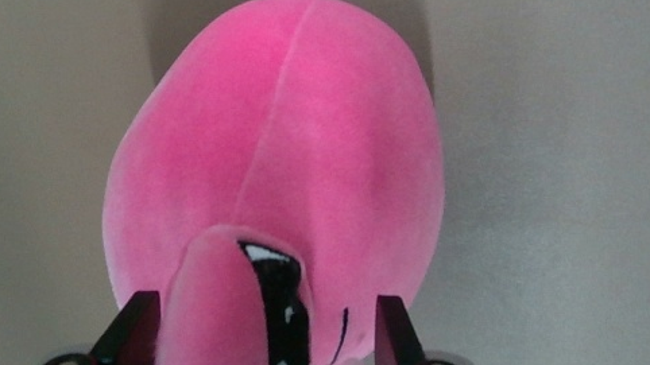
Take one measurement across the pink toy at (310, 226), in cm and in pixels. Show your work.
Actual size ≈ 12.5 cm
Edge pixels: (104, 226), (438, 226)
Size in the image = 438 − 104 = 334 px
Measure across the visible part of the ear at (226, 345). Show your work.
Actual size ≈ 2.4 cm
Edge pixels: (158, 345), (266, 345)
Size in the image = 266 − 158 = 108 px
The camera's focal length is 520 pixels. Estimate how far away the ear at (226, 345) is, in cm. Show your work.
Distance = focal length × actual size / size in the image = 520 × 2.4 / 108 = 11.6 cm
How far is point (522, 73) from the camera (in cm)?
23.4
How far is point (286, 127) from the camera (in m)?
0.158
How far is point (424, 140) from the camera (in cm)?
19.0
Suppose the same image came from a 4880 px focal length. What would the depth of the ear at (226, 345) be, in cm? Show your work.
Distance = focal length × actual size / size in the image = 4880 × 2.4 / 108 = 108.4 cm
